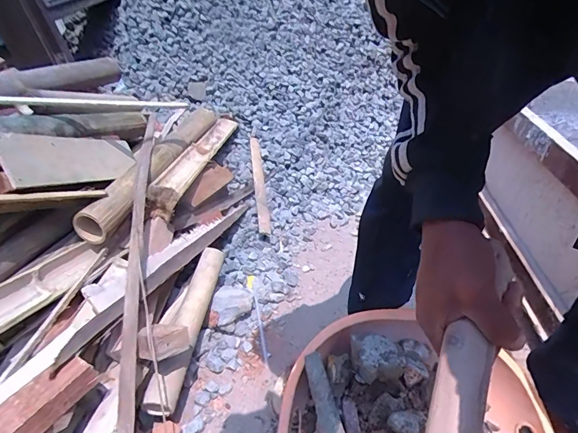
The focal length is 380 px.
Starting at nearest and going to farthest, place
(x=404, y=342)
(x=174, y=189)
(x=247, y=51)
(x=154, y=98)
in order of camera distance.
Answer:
(x=404, y=342) < (x=174, y=189) < (x=154, y=98) < (x=247, y=51)

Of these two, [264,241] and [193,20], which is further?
[193,20]

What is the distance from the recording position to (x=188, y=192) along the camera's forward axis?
0.896 m

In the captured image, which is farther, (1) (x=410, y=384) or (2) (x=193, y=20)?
(2) (x=193, y=20)

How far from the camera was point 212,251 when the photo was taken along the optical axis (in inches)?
31.43

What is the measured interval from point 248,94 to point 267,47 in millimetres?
232

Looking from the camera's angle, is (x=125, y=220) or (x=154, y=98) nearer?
(x=125, y=220)

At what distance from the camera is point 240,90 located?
4.478ft

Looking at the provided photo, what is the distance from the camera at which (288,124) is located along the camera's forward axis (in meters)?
1.328

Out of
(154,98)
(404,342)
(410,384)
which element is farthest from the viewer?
(154,98)

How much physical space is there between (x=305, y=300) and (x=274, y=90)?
2.756ft

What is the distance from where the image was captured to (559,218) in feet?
2.750

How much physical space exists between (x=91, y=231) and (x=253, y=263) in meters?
0.373

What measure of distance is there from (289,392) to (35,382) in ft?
1.108

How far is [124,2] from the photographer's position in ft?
4.201

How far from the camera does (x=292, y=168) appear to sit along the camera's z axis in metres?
1.211

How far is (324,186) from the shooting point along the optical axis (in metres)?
1.226

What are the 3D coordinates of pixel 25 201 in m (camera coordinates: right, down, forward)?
(-0.421, -0.024, 0.609)

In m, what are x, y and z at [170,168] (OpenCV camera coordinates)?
(-0.288, -0.118, 0.925)

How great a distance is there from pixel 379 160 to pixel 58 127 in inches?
39.94

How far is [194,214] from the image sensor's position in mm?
933

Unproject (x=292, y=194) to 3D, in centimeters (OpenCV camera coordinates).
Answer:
(1.1, -6.6, 114.9)

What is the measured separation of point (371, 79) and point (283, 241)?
0.867 metres
